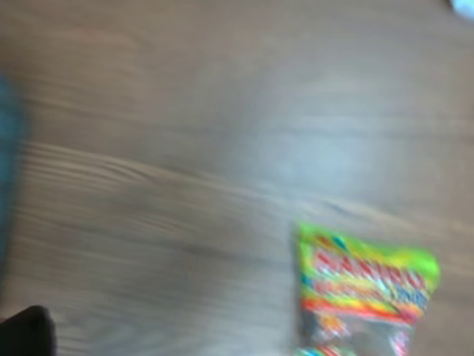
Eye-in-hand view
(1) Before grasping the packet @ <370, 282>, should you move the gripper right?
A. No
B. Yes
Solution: B.
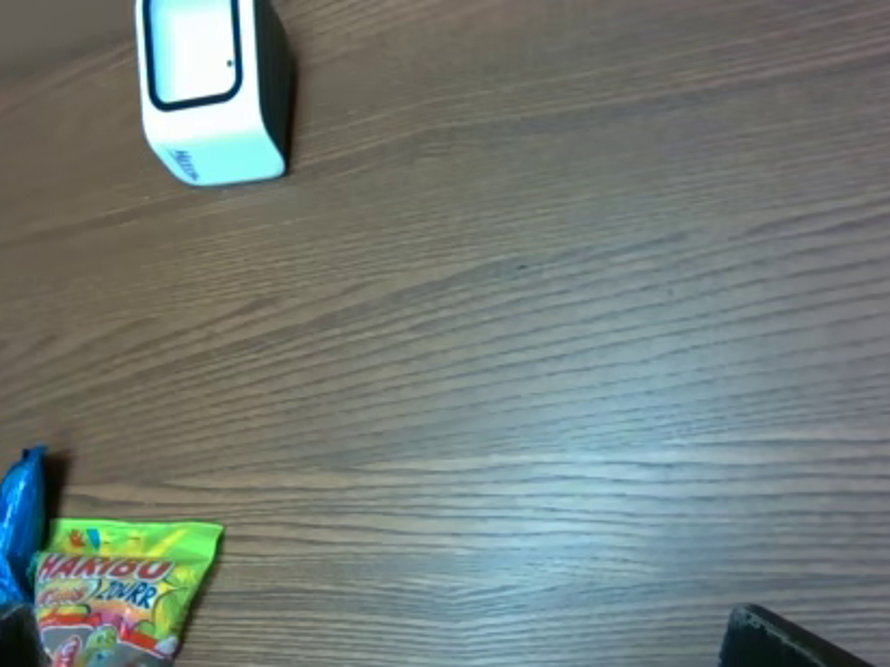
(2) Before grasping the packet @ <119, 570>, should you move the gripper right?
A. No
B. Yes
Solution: A.
